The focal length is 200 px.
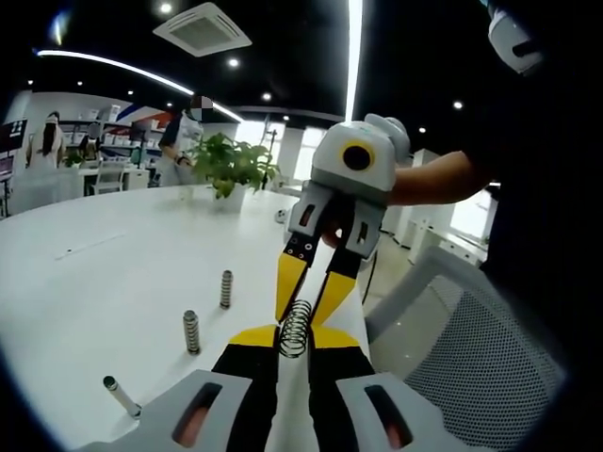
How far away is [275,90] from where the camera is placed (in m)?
3.686

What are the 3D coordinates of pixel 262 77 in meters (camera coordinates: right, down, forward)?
(-0.733, -3.248, 3.142)

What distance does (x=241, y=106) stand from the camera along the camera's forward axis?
15.020 ft

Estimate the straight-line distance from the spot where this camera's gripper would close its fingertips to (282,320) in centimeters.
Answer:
1.9

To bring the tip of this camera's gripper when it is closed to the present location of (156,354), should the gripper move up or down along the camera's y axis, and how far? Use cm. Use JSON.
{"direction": "down", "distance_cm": 7.0}

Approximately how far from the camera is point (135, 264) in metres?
0.279

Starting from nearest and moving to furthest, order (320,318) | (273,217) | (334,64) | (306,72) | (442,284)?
(320,318) < (442,284) < (273,217) < (334,64) < (306,72)

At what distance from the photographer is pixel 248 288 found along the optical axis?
12.74 inches

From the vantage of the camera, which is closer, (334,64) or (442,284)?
(442,284)

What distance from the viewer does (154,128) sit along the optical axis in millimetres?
3578

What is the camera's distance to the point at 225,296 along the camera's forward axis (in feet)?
0.848

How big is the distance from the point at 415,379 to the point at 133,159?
4304 millimetres

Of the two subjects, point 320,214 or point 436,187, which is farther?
point 436,187

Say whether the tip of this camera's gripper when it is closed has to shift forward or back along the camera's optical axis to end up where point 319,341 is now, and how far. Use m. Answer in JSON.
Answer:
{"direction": "back", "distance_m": 0.029}

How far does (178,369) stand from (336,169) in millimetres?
248

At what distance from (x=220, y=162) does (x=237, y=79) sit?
4090mm

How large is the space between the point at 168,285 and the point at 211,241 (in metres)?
0.224

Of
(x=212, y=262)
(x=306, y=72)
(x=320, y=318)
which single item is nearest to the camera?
(x=320, y=318)

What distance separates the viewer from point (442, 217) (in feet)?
12.184

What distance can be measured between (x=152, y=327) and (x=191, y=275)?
0.465ft

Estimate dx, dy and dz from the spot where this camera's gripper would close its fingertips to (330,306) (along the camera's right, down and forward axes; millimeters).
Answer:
(18, -10, 12)

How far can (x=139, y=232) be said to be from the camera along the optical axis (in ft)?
1.329

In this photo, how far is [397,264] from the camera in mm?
3263

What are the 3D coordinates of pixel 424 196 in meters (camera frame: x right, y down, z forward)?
(0.211, -0.064, 0.281)

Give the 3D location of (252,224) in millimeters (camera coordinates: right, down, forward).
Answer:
(-161, -36, 703)

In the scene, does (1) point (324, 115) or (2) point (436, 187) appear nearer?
(2) point (436, 187)

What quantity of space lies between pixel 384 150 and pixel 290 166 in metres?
5.490
